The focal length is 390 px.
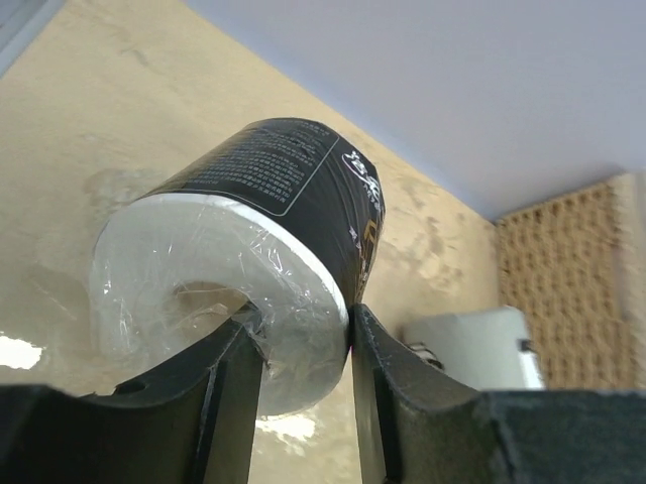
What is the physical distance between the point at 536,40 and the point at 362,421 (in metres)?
0.369

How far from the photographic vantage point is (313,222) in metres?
0.126

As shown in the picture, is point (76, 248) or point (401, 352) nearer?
point (401, 352)

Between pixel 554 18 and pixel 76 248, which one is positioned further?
pixel 554 18

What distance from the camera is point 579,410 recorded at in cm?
3.2

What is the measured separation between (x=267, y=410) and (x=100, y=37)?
0.301 metres

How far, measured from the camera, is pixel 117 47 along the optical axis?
29.5 centimetres

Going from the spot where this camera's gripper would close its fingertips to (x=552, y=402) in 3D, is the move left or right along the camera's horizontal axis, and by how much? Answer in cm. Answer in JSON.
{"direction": "right", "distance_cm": 2.7}

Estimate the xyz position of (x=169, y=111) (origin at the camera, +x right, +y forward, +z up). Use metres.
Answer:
(-0.125, 0.306, 0.105)

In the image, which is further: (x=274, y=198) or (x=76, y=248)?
(x=76, y=248)

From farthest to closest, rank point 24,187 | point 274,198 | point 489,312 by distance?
point 489,312, point 24,187, point 274,198

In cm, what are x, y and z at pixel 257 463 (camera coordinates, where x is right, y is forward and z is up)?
(-4.9, 26.9, -15.0)

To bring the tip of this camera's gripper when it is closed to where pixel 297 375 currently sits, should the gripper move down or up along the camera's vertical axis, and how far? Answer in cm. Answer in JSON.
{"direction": "down", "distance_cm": 2.0}

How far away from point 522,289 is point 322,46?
1.180 ft

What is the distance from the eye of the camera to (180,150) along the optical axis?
301 mm

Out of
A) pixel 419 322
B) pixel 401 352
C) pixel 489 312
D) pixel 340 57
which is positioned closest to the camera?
pixel 401 352

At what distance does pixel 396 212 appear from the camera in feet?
1.410

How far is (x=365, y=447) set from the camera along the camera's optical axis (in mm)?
93

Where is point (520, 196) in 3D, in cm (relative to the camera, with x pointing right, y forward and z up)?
(24.8, 50.8, 6.4)

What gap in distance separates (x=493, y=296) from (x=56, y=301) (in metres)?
0.455

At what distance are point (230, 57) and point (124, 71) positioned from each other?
0.099 m

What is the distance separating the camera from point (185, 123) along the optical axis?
1.020ft

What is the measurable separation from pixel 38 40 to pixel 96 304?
9.39 inches

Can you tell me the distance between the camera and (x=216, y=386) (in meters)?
0.078

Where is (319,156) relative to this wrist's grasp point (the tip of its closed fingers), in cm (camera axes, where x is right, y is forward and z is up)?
(0.4, 0.6, 5.9)

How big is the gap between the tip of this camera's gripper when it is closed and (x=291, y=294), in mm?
29

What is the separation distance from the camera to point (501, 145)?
1.449ft
